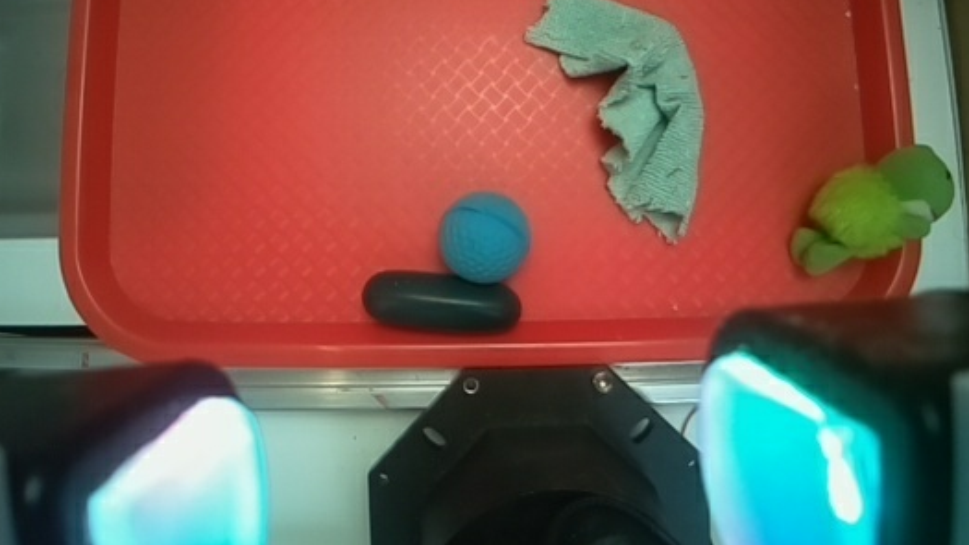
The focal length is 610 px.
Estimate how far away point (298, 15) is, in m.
0.299
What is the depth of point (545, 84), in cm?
29.8
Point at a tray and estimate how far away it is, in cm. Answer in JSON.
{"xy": [277, 104], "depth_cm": 29.5}
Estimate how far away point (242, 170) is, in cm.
29.1
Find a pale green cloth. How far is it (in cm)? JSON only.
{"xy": [641, 111], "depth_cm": 28.2}
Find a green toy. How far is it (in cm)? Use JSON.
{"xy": [873, 207], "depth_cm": 26.8}
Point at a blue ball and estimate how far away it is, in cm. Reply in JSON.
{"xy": [482, 239], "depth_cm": 26.5}
